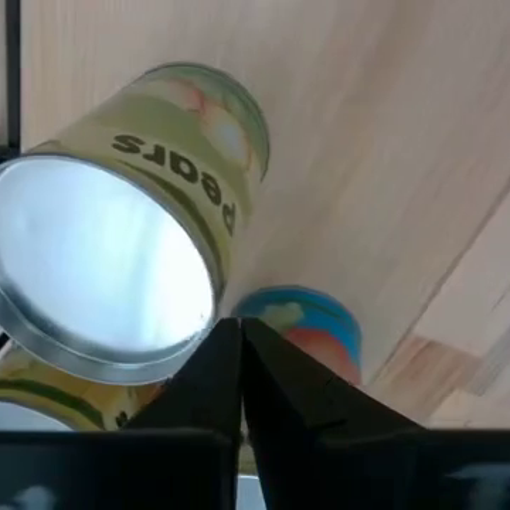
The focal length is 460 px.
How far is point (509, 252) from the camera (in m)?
0.229
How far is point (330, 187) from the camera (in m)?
0.186
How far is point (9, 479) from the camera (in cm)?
3.6
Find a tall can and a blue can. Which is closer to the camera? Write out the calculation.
Tall can: at (102, 220), depth ≈ 11.2 cm
Blue can: at (305, 313), depth ≈ 20.4 cm
Comparison: 11.2 < 20.4
Answer: tall can
